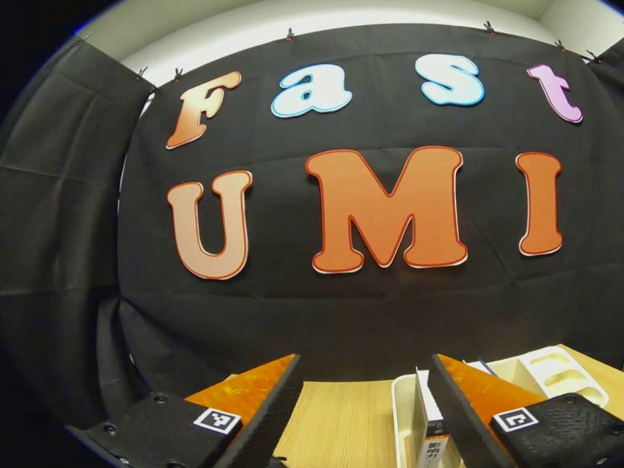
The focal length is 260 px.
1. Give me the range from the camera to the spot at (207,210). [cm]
Approx. 72.7 centimeters.
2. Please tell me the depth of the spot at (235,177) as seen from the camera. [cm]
Approx. 68.4 centimeters.
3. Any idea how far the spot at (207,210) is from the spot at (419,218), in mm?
Approx. 587 millimeters.
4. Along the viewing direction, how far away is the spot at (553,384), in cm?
Approx. 21.7 centimeters.
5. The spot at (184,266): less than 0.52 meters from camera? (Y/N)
N.
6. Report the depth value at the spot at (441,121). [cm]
Approx. 56.1 centimeters.
